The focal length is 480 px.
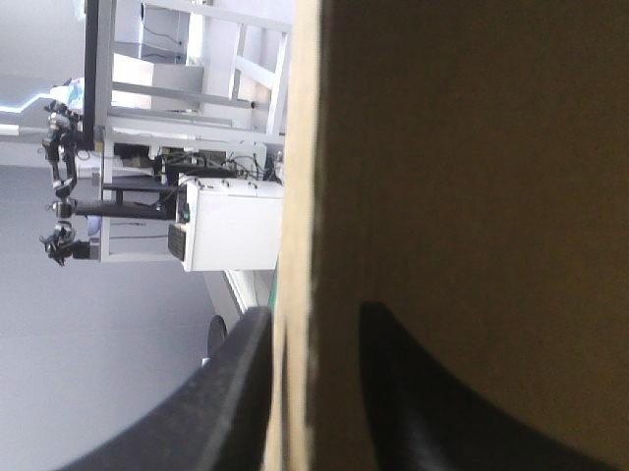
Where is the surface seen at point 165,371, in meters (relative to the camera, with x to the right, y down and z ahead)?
(-0.863, 0.955, 2.907)

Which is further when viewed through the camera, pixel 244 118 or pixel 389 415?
pixel 244 118

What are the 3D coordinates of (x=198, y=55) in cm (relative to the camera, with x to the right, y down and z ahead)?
(-92.2, -127.8, 399.2)

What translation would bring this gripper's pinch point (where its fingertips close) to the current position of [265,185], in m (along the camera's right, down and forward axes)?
(-0.248, -0.171, 2.534)

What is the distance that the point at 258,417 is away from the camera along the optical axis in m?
0.099

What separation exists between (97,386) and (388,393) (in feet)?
9.890

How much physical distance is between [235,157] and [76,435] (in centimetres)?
165.2

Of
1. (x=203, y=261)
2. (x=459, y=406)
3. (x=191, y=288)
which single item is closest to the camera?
(x=459, y=406)

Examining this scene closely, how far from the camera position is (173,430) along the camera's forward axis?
0.069m

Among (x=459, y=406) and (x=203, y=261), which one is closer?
(x=459, y=406)

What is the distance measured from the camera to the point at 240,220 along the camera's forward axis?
2.486m

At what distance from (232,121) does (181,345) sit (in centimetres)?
146.8

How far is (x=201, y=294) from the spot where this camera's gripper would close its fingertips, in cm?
356.9

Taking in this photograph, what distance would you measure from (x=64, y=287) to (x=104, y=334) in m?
0.469

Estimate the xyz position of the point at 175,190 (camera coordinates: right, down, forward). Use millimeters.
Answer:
(-725, -110, 2607)

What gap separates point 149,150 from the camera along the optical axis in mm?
2817

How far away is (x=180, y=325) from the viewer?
10.625 feet

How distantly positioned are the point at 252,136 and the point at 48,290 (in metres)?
1.674

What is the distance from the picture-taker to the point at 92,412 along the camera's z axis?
8.414ft

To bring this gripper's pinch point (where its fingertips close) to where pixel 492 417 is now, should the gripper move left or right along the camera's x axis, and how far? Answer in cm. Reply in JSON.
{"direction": "right", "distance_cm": 2.4}

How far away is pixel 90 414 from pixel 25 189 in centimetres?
210.5

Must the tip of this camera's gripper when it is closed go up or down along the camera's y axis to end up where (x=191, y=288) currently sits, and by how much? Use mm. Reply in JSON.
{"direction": "down", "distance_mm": 539}

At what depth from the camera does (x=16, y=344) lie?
274.0 centimetres

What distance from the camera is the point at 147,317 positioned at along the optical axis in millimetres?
3201

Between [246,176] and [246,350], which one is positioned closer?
[246,350]

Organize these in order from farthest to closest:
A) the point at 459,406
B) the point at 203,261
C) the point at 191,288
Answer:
the point at 191,288
the point at 203,261
the point at 459,406

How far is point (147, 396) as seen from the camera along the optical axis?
8.988 ft
